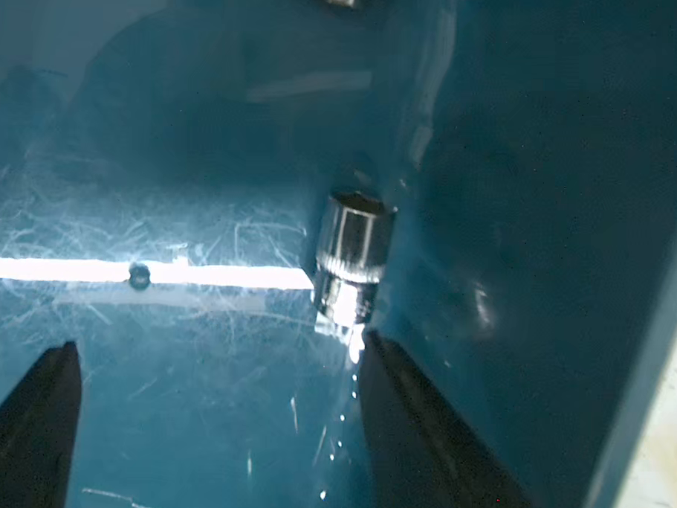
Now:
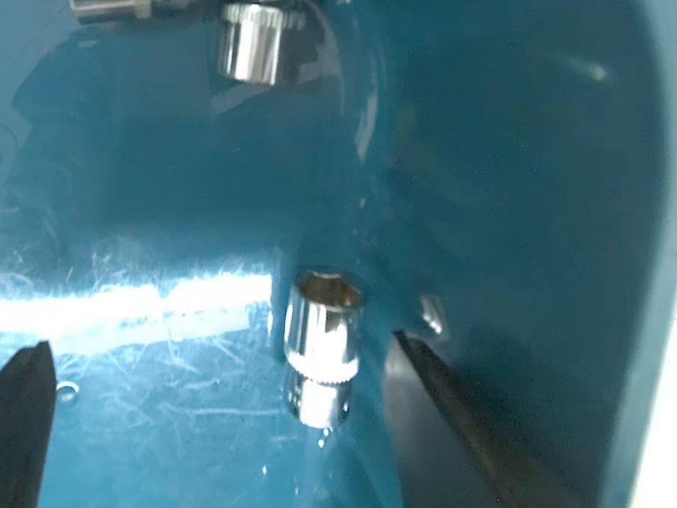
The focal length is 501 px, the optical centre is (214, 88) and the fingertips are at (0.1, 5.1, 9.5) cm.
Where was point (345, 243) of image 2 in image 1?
[385, 179]
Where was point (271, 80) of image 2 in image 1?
[349, 1]
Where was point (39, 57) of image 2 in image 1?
out of view
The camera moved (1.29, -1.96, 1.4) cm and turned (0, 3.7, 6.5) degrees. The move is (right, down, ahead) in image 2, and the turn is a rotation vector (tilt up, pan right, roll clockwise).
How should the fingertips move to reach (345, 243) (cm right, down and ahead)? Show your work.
In image 1: (385, 179)
Lens distortion: small
With the camera's turn undone = (385, 179) rotated by (0, -3.7, -6.5) degrees = (359, 159)
Disparity in y = 159 − 243 = -84 px
Pixels from centre = 159 − 88 = 71 px
Depth = (focal length × move down − pixels from centre × move ahead) / disparity = (501 × (-1.96) − 71 × 1.4) / (-84) = (-981.96 − 99.4) / (-84) = -1081.36 / (-84) = 12.9 cm
Right of the camera ≈ 3.4 cm
Down from the camera ≈ 3.7 cm
From the fingertips = (right, down, depth) − fingertips = (3.4, 3.7, 12.9) − (0.1, 5.1, 9.5) = (3.3, -1.4, 3.4) cm
Would closing now pinch that exact spot? no
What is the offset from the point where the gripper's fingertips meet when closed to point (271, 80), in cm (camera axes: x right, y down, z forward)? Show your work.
In image 1: (349, 1)
Lens distortion: small
With the camera's turn undone = (349, 1) rotated by (0, -3.7, -6.5) degrees = (304, -10)
Disparity in y = -10 − 80 = -90 px
Pixels from centre = -10 − 88 = -98 px
Depth = (focal length × move down − pixels from centre × move ahead) / disparity = (501 × (-1.96) − (-98) × 1.4) / (-90) = (-981.96 − (-137.2)) / (-90) = -844.76 / (-90) = 9.4 cm
Right of the camera = (x − centre x) × depth / focal length = (271 − 214) × 9.4 / 501 = 1.1 cm
Down from the camera = (y − centre y) × depth / focal length = (80 − 88) × 9.4 / 501 = -0.2 cm
From the fingertips = (right, down, depth) − fingertips = (1.1, -0.2, 9.4) − (0.1, 5.1, 9.5) = (1.0, -5.3, -0.1) cm
Would closing now pinch that exact spot? no
